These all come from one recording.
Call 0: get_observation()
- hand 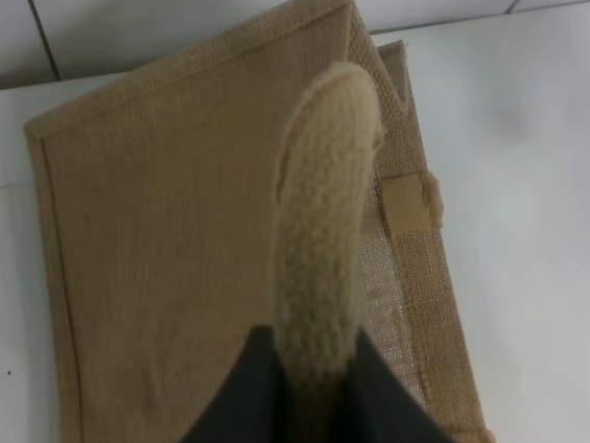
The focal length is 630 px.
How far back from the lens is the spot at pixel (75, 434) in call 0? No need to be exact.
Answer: Looks like 451 mm.
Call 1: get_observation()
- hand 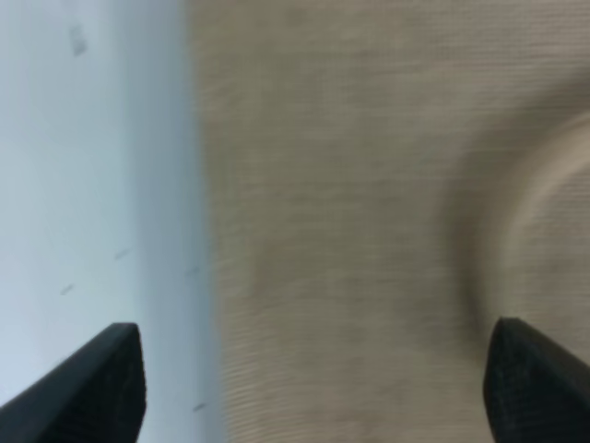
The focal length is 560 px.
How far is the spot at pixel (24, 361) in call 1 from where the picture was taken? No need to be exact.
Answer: Close to 260 mm.
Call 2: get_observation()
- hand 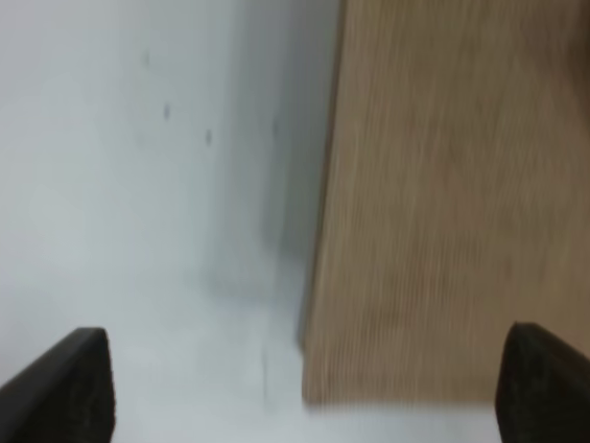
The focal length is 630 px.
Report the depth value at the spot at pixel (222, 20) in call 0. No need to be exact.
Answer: About 513 mm from the camera.
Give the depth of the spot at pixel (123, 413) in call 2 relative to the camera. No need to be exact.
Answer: Roughly 369 mm.
